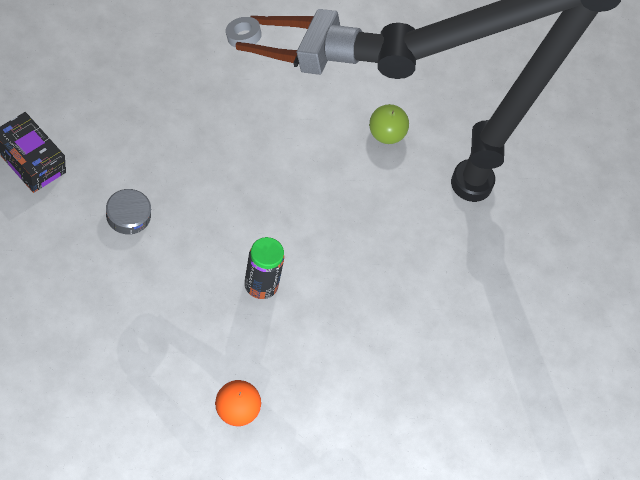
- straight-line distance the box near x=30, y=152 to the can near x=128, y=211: 22 centimeters
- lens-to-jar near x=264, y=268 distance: 243 centimeters
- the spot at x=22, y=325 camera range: 245 centimeters
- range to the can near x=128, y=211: 255 centimeters
